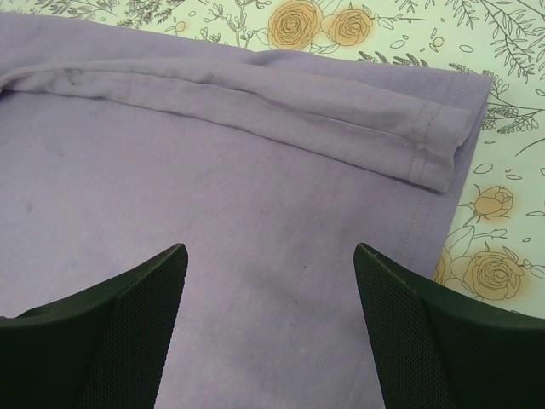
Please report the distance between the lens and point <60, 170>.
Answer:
29.2 cm
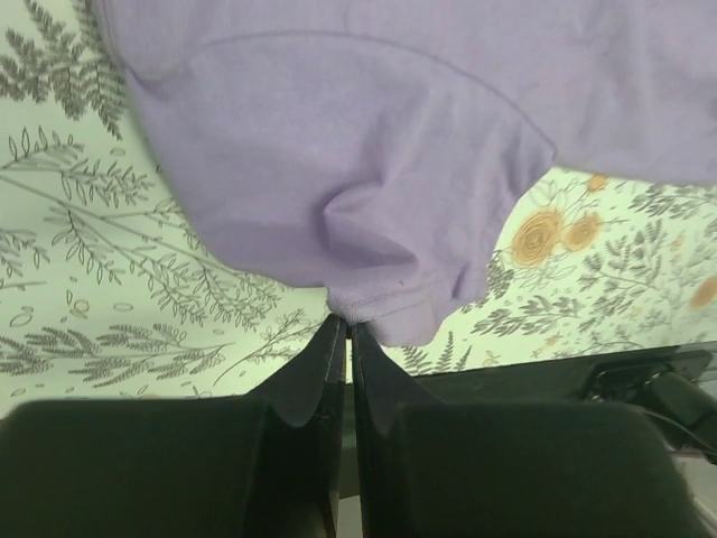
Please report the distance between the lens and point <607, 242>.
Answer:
31.8 cm
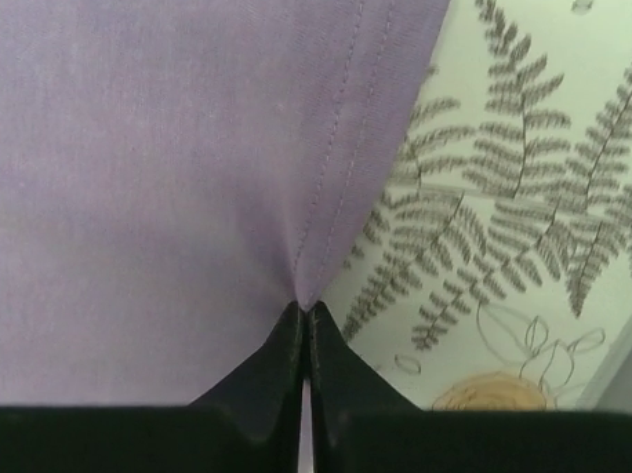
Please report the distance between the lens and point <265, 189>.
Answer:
13.8 cm
